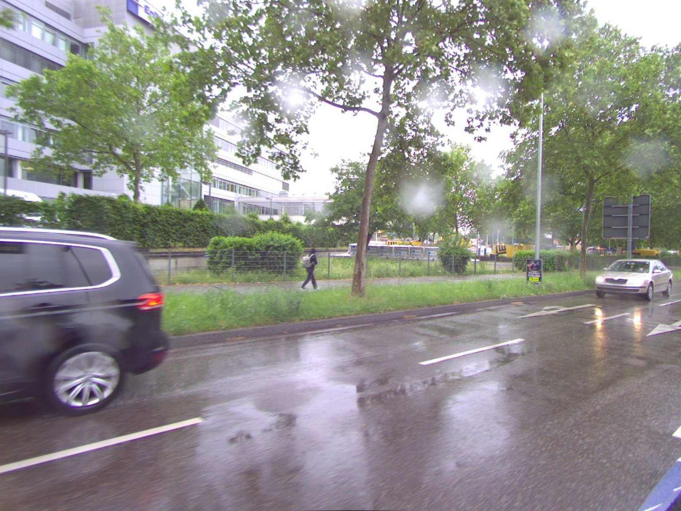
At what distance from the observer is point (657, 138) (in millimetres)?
17180

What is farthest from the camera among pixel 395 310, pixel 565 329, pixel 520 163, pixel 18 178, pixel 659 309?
pixel 18 178

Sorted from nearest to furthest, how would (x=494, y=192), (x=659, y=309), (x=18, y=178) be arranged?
(x=659, y=309) → (x=494, y=192) → (x=18, y=178)

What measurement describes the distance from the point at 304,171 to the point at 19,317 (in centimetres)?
1065

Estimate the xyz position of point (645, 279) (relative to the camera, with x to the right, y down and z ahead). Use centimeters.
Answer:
(1074, 80, 1457)

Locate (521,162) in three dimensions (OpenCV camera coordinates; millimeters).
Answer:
(9419, -4686, 21699)

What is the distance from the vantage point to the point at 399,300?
36.3ft

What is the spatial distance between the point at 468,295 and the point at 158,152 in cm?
2115

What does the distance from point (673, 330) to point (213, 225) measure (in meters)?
20.4

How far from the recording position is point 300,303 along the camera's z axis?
28.8ft

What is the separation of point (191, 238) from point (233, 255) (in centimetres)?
529

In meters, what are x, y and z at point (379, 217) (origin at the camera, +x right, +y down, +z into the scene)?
(2.79, -2.59, 30.05)

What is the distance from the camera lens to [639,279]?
14.7m

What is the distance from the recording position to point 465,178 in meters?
46.7

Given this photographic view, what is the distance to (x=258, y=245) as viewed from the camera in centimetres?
1972

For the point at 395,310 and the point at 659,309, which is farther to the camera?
the point at 659,309

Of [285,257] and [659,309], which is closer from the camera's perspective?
[659,309]

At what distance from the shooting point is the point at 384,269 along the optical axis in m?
23.6

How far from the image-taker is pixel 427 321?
30.4 feet

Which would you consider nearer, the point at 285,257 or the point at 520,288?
the point at 520,288

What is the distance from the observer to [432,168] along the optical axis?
563 inches

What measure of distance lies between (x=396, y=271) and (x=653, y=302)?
508 inches

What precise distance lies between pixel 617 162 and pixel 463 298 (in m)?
17.0
